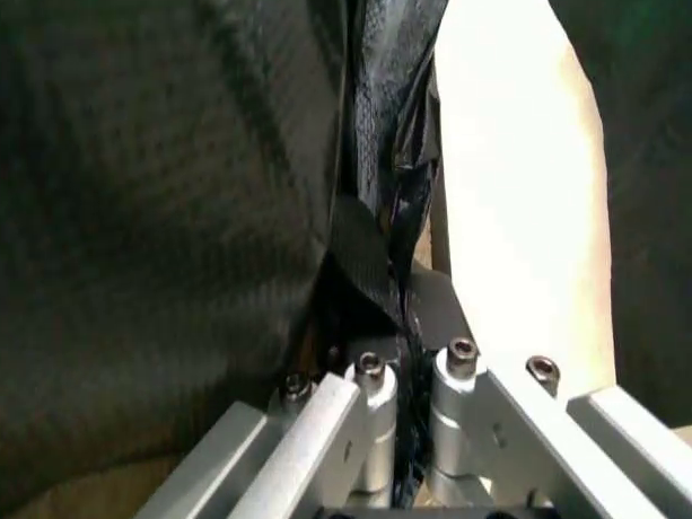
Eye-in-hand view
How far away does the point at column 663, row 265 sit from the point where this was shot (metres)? 0.214 metres
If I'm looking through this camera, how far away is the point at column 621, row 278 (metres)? 0.245 metres
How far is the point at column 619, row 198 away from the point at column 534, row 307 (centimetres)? 14.6 centimetres
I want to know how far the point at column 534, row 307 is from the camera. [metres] 0.389 metres
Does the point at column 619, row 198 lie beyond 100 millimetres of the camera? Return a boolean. true
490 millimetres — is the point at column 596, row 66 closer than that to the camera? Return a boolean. true
